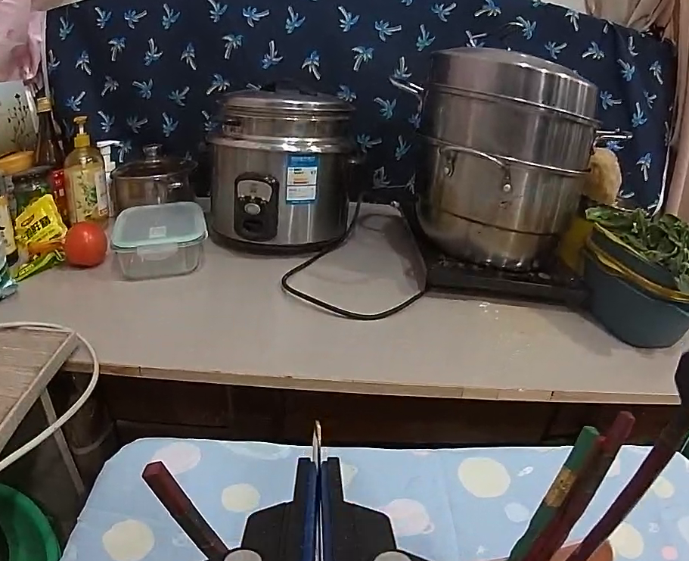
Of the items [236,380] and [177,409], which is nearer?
[236,380]

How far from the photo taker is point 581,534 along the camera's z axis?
343 millimetres

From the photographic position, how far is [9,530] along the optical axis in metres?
0.447

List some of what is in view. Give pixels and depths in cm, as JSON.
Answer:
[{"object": "blue dotted cloth", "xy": [659, 540], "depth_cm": 32.8}]

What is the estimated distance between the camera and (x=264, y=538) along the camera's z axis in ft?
0.271

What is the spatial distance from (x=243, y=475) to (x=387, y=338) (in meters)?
0.251

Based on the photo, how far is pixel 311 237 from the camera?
760 mm

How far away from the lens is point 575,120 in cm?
58.4

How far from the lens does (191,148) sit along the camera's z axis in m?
0.989

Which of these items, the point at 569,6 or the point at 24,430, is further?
the point at 569,6

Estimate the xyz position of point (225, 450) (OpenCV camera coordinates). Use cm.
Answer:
(-11.6, 16.5, 42.3)

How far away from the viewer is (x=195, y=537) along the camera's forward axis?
0.461 feet

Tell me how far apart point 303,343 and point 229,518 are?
235 mm

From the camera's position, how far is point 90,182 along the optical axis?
0.785 metres

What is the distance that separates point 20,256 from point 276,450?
0.596m

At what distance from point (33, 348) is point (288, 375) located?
0.963 feet

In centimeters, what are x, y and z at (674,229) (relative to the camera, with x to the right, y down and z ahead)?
(46.4, -8.9, 53.5)

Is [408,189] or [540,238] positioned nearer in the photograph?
[540,238]
